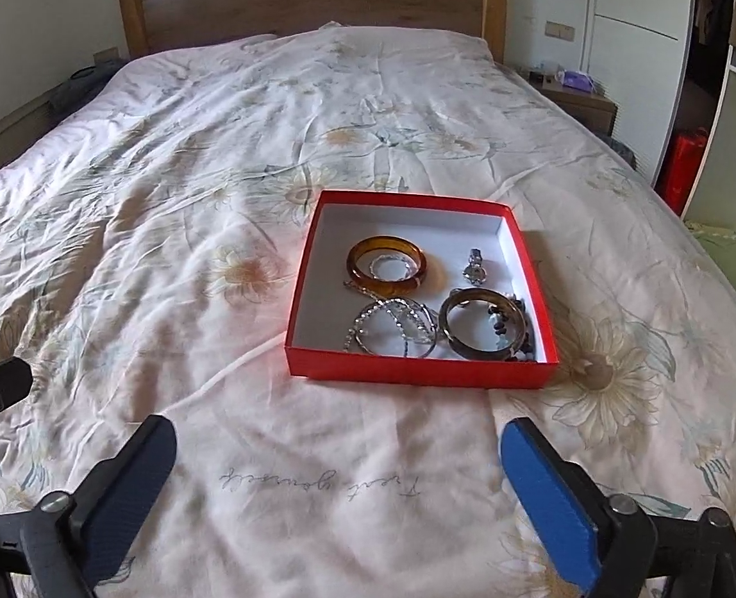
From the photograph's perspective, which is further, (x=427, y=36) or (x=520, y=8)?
(x=520, y=8)

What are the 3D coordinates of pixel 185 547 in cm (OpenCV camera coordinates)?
(-11.5, 16.1, 19.9)

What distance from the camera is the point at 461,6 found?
4.692 ft

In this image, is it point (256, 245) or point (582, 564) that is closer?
point (582, 564)

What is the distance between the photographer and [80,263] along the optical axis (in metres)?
0.39

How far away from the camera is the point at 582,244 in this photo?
0.40m

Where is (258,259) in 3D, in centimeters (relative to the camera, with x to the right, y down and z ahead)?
(-11.1, -4.0, 39.4)

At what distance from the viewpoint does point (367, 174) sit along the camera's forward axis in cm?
51.7

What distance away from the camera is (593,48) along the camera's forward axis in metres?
1.49

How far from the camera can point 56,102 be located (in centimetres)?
135.2

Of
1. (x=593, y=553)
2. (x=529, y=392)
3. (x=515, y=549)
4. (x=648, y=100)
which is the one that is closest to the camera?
(x=593, y=553)

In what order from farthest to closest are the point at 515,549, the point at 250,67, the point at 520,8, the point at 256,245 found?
the point at 520,8 > the point at 250,67 > the point at 256,245 > the point at 515,549

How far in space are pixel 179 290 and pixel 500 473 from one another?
0.33 metres

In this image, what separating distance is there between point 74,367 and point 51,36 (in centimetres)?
215.6

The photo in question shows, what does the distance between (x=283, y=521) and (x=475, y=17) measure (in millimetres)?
1997

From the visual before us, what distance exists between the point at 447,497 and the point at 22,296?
0.49 m

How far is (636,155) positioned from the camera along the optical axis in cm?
136.1

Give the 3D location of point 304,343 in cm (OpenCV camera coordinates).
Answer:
(-5.1, 3.6, 31.6)

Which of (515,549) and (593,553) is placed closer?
(593,553)

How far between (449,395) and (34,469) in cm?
34.7

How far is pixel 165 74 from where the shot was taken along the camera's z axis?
3.866ft

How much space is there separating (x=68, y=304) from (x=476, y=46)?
5.035ft

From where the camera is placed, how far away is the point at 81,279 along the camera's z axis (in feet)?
1.26
